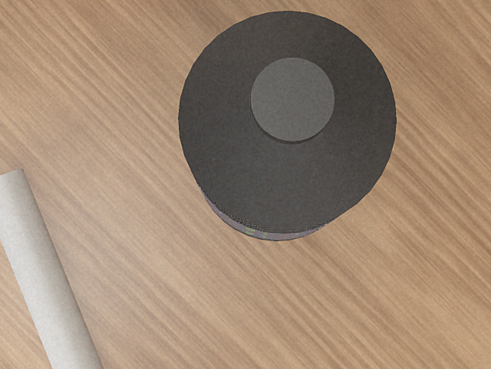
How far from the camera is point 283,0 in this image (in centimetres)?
93.7

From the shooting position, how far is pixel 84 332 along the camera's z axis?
2.979ft

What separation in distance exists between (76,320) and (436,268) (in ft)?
0.634

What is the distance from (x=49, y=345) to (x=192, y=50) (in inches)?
6.88

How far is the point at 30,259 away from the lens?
904mm

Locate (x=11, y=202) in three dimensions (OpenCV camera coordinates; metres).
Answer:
(-0.122, 0.009, 0.906)

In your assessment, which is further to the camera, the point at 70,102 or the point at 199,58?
the point at 70,102

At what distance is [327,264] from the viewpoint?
92.9 cm

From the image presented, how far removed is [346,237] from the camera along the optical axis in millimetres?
930

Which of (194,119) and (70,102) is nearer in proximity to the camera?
(194,119)

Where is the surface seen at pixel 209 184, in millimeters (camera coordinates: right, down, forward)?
(-14, 0, 693)

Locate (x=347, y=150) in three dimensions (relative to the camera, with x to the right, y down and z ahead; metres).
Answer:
(0.039, -0.013, 0.667)

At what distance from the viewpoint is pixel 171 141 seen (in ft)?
3.060

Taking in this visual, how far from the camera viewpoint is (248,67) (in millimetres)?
660

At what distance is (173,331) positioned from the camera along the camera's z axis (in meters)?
0.927

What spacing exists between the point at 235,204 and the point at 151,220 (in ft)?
0.802

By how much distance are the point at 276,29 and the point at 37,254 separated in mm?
270

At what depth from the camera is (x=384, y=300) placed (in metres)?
0.928

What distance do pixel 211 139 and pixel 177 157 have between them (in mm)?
257

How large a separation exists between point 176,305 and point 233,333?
3.4 cm
